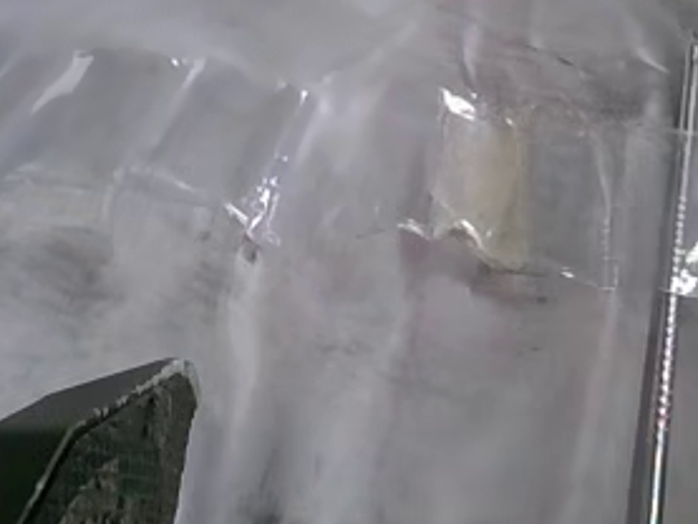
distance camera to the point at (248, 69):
6 in
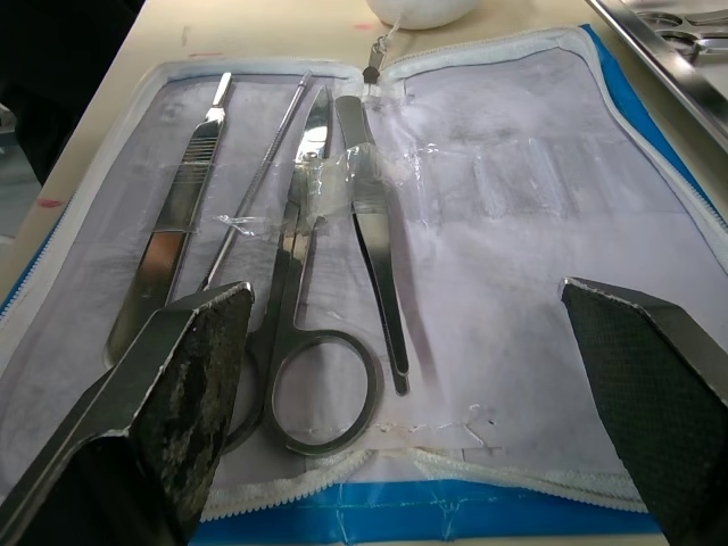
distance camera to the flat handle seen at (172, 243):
5 in
